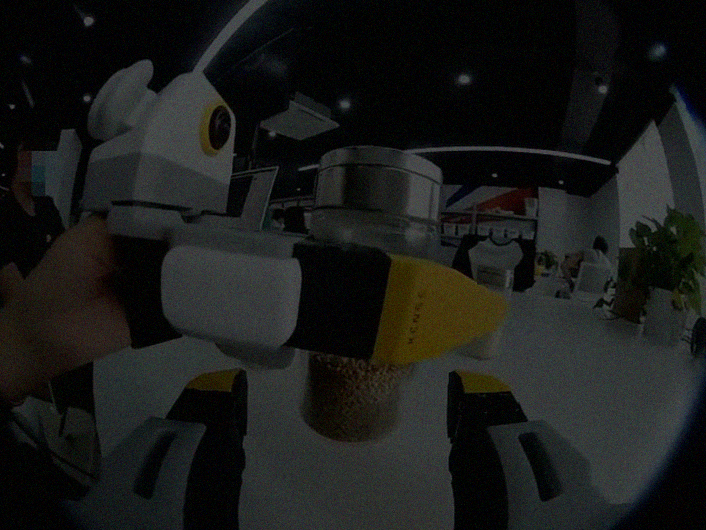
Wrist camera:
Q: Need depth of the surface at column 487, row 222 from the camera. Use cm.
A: 436.3
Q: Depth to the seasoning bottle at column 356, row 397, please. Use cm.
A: 8.3
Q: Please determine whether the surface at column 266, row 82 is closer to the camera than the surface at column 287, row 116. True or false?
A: True
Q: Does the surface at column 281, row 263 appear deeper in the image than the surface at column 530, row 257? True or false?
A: False
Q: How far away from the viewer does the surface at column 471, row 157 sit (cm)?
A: 409.5
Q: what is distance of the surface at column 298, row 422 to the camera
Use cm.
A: 14.9
